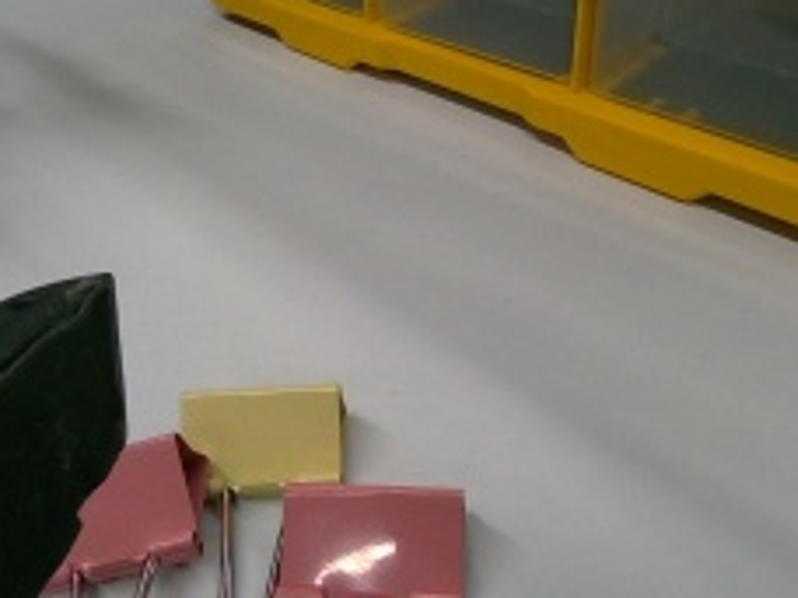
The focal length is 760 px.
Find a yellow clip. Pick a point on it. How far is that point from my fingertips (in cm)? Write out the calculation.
Where the fingertips would meet: pixel (476, 285), depth ≈ 11.2 cm
Yellow clip: pixel (264, 438), depth ≈ 19.5 cm
Forward = object depth − fingertip depth = 19.5 − 11.2 = 8.3 cm
Right of the fingertips ≈ -4.8 cm
Down from the fingertips ≈ 4.4 cm
Straight-line distance = √(forward² + right² + down²) = √(8.3² + (-4.8)² + 4.4²) = 10.5 cm
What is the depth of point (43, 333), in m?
0.074
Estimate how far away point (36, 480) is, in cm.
7.2
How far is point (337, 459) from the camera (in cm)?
19.4
